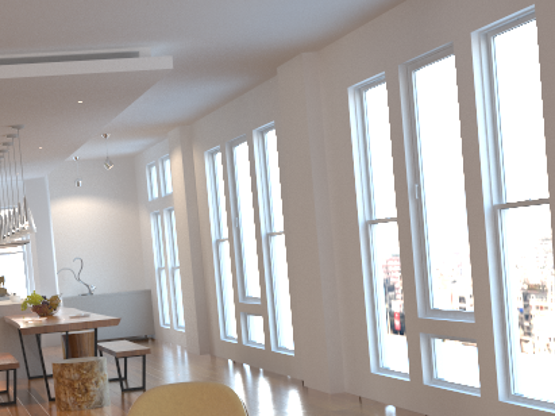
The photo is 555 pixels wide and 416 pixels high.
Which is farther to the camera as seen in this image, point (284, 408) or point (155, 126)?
point (155, 126)

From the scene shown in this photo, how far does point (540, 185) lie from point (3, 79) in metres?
3.74

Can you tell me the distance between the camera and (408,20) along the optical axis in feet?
25.9

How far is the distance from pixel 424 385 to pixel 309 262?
2.05 metres

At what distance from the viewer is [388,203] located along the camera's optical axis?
8.75 meters

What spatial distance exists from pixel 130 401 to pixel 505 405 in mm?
4081

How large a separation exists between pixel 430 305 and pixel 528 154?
1.61 meters

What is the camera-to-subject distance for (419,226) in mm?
8078

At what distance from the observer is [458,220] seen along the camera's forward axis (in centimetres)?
756

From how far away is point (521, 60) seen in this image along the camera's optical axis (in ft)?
22.2

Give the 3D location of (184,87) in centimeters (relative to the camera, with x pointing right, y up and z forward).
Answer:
(-84, 108, 1088)

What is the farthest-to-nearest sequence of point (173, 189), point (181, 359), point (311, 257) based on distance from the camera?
point (173, 189) → point (181, 359) → point (311, 257)

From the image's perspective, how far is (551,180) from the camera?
248 inches

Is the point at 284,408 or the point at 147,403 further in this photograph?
the point at 284,408

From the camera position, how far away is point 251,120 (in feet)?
38.0

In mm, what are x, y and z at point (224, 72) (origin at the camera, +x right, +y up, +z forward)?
(-449, 1135, 10216)

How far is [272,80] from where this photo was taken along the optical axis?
10.9m

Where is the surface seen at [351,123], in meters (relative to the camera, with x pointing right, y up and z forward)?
(0.54, 0.62, 9.03)

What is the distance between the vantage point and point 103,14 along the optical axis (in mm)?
7320

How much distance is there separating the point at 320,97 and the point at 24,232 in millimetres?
3125

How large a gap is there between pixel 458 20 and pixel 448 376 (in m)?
2.27

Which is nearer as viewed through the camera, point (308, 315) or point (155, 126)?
point (308, 315)

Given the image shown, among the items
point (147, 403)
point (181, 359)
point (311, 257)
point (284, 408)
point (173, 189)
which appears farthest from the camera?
point (173, 189)
